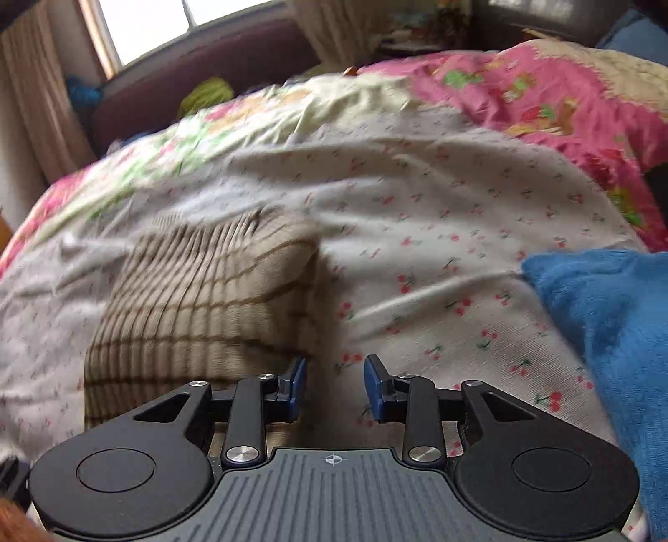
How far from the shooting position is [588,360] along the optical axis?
139 millimetres

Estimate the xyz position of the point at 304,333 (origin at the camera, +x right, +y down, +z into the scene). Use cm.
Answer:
(-1.9, 2.7, 18.9)

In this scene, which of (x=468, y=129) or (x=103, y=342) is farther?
(x=468, y=129)

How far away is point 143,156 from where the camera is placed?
0.731 meters

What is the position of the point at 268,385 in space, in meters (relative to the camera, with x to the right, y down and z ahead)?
(-0.021, 0.030, 0.093)

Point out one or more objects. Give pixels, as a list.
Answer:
- blue garment (614, 325)

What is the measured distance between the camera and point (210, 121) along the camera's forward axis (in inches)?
29.06

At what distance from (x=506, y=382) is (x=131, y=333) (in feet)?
0.791

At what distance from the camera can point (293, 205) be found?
315mm

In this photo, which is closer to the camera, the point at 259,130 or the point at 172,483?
the point at 172,483

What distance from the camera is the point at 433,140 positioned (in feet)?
1.016

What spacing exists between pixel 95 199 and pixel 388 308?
0.742m

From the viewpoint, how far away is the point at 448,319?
192mm

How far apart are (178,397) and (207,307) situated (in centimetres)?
11.7

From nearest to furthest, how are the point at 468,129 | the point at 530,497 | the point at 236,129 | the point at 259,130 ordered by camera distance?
1. the point at 530,497
2. the point at 468,129
3. the point at 259,130
4. the point at 236,129

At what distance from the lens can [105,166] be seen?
833mm

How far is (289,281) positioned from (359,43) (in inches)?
70.33

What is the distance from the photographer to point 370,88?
537 mm
